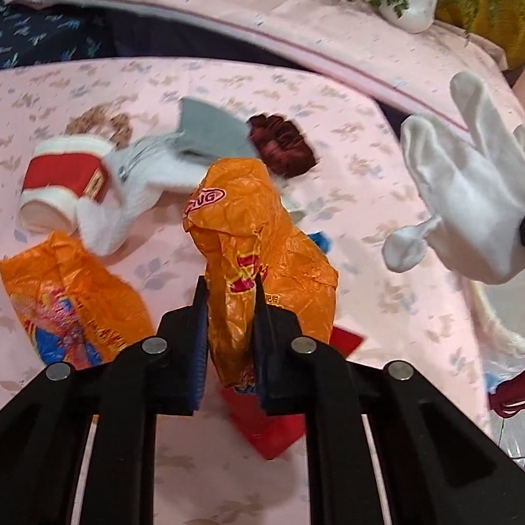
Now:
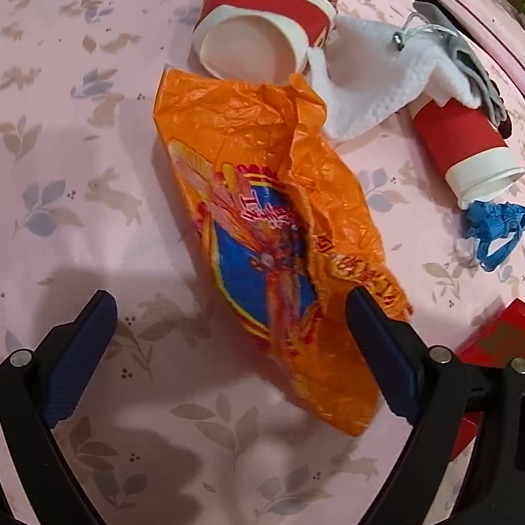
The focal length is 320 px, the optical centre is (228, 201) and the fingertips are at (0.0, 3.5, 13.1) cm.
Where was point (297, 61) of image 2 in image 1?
[68, 215]
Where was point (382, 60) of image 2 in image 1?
[120, 189]
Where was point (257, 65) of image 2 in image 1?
[53, 223]
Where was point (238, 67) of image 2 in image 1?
[45, 226]
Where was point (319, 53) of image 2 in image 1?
[84, 201]
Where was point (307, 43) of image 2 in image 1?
[75, 197]
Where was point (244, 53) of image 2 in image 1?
[43, 218]
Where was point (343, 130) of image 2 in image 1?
[107, 248]
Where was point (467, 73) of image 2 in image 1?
[200, 161]
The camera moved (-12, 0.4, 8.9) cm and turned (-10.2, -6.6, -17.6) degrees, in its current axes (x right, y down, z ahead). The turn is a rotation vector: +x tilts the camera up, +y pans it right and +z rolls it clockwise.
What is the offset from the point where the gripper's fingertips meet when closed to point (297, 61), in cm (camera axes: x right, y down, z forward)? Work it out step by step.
Same point in image 1: (68, 215)
Lens distortion: too large to triangulate
Depth ~ 13.9 cm
Right of the camera ~ 3.3 cm
Down from the camera ~ -6.6 cm
From the fingertips = (right, down, depth) - fingertips = (3.3, -6.6, 13.9) - (0.0, 3.5, 13.1) = (3.3, -10.1, 0.8) cm
Between the fingers? no
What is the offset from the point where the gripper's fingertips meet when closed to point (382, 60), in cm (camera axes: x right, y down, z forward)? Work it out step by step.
Same point in image 1: (120, 189)
Lens distortion: too large to triangulate
Depth ~ 13.6 cm
Right of the camera ~ 7.7 cm
Down from the camera ~ -7.1 cm
From the fingertips = (right, down, depth) - fingertips = (7.7, -7.1, 13.6) - (0.0, 3.5, 13.1) = (7.7, -10.6, 0.5) cm
Between the fingers? no
